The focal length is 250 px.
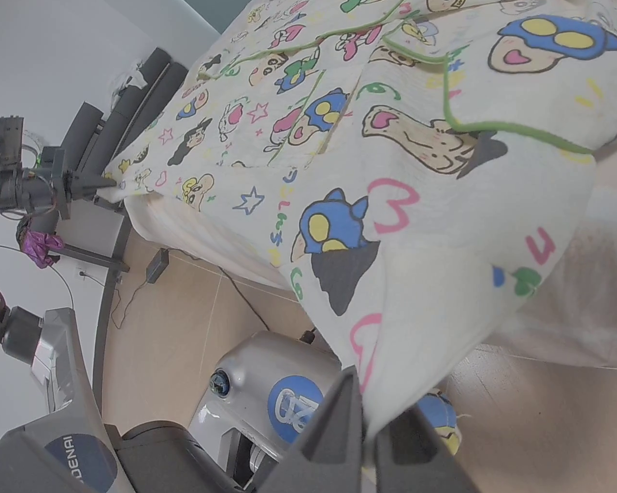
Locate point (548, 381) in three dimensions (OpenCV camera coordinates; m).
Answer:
(0.434, 0.267, 0.298)

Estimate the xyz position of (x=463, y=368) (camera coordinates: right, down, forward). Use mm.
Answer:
(300, 252, 409)

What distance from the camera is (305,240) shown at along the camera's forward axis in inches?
4.41

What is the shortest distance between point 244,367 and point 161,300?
1046mm

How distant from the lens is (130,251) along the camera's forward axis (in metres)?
1.83

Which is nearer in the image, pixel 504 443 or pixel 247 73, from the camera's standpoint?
pixel 247 73

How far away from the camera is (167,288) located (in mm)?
1199

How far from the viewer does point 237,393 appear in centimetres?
37.3

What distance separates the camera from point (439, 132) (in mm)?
87

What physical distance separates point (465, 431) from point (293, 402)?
34.6 centimetres

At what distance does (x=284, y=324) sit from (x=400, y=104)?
2.197 ft

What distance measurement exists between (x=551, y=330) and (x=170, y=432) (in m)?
0.39

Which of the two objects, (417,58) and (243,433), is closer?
(417,58)

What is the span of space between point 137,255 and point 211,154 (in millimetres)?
1855

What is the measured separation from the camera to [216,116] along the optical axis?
0.824 ft

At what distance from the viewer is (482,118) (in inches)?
2.41

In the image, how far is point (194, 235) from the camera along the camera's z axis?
286mm

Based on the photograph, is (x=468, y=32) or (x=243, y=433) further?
(x=243, y=433)

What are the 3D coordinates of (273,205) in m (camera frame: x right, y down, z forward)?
(-0.020, -0.023, 0.143)

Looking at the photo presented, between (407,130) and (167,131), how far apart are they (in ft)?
1.18

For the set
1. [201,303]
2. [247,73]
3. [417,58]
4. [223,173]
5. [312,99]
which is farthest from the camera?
[201,303]

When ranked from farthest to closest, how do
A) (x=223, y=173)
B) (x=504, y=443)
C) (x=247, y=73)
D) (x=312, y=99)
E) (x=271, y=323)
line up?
(x=271, y=323), (x=504, y=443), (x=247, y=73), (x=223, y=173), (x=312, y=99)

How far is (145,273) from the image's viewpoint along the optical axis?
4.826ft
